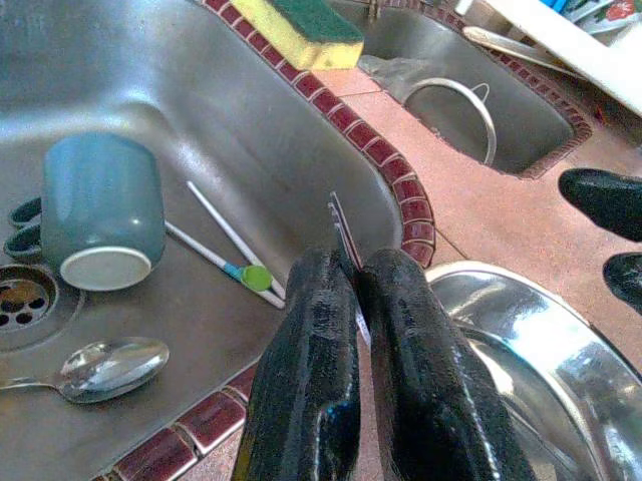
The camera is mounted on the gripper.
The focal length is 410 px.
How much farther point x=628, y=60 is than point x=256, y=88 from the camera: 21cm.
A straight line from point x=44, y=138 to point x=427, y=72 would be 52cm long.
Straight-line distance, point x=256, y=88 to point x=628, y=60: 53cm.
